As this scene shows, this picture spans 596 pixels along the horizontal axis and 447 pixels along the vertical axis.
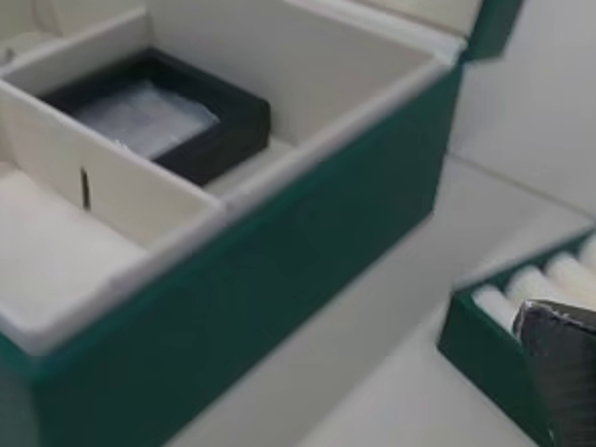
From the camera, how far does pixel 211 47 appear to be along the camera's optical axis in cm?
31.4

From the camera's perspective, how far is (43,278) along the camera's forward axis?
0.246 m

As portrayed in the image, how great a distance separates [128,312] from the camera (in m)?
0.167

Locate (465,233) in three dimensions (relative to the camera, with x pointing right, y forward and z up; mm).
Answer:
(57, 283, -4)

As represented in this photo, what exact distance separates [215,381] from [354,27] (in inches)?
5.05

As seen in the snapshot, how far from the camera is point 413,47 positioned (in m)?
0.258

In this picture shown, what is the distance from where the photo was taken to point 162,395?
191mm

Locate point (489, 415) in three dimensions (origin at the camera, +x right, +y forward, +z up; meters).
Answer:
(0.051, 0.221, -0.052)

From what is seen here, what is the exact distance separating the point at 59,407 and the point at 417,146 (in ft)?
0.455

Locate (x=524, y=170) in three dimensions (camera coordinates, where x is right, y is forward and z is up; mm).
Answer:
(84, 315, 19)

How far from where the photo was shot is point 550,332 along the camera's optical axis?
0.332ft

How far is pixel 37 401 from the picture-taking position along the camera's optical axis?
0.156 m

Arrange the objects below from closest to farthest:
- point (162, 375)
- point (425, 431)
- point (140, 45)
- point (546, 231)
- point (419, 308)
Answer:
1. point (162, 375)
2. point (425, 431)
3. point (419, 308)
4. point (546, 231)
5. point (140, 45)

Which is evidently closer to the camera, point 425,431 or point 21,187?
point 425,431

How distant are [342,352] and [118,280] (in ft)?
0.296

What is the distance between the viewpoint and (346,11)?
0.914 ft

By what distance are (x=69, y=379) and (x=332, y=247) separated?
9.6cm

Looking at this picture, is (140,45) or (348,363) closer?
(348,363)

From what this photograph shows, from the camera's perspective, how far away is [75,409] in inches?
6.47

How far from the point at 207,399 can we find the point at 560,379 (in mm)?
129

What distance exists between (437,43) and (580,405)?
0.183m

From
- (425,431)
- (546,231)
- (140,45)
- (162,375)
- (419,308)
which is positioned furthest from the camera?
(140,45)

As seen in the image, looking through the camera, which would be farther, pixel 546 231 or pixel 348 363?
pixel 546 231
